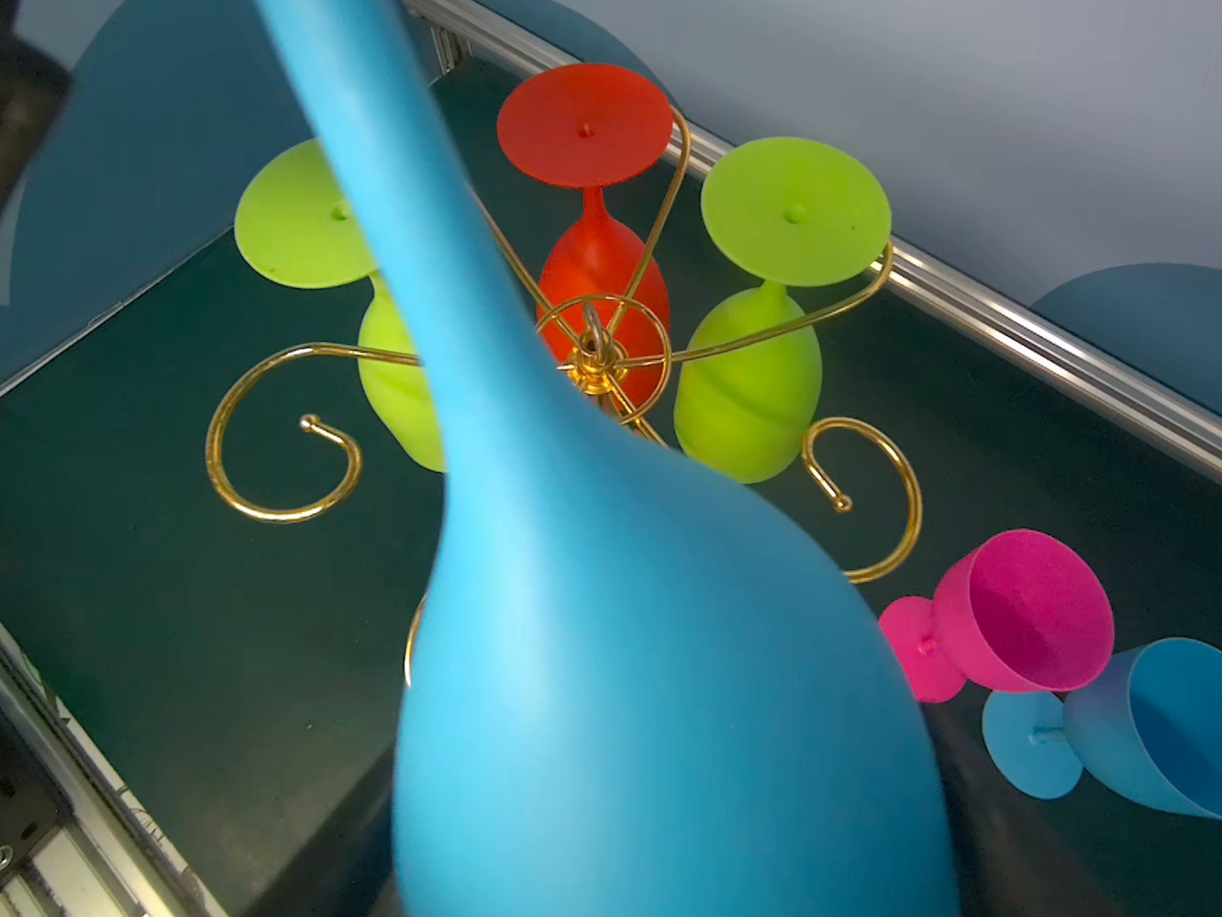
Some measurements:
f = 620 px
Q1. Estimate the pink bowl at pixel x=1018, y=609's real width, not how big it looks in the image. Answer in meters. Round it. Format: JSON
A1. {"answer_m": 0.10}

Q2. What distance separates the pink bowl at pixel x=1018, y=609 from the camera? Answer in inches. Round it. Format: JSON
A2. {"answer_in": 16}

